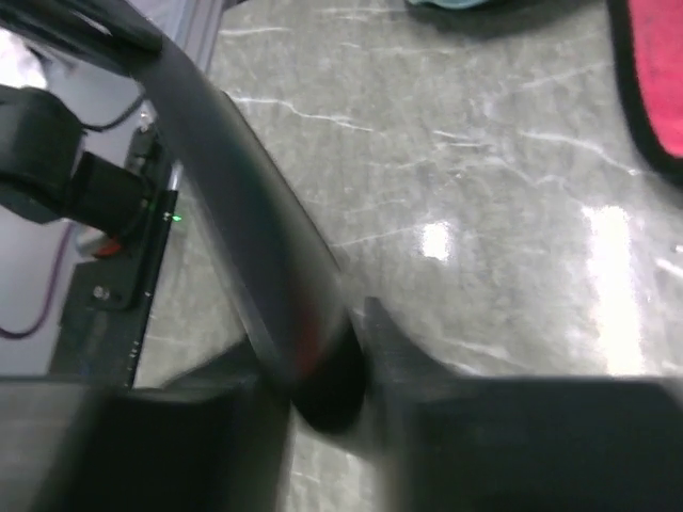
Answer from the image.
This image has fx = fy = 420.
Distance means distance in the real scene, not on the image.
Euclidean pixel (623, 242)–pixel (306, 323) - 19.0 centimeters
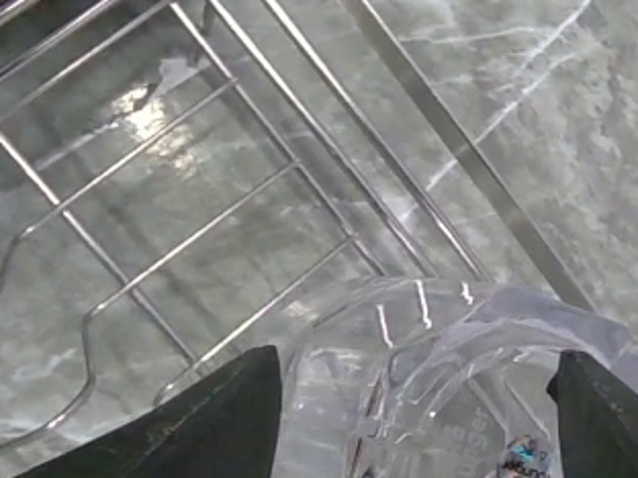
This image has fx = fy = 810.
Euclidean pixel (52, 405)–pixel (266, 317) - 7.3 centimeters
